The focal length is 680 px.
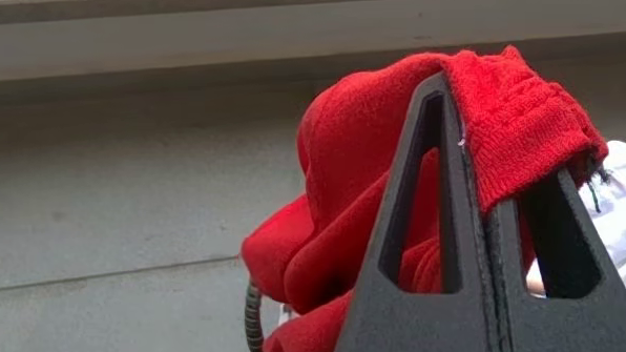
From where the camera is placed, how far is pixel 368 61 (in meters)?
0.956

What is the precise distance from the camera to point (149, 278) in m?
0.900

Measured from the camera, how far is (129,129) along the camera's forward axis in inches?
37.21

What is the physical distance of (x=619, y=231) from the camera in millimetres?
571

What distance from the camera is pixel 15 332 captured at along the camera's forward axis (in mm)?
881

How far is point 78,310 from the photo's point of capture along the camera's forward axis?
0.889 meters

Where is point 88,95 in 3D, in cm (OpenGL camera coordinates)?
(-29.6, 11.0, -94.6)

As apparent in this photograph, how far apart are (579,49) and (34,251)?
31.39 inches

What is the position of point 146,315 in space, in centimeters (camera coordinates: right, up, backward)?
(-20.2, -17.0, -88.8)

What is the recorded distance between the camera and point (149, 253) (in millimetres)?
908

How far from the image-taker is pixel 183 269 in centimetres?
90.5

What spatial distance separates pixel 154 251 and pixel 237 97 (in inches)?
9.13

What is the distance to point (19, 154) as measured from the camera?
3.059ft

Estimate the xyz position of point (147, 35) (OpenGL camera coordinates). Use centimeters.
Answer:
(-18.7, 16.2, -79.5)
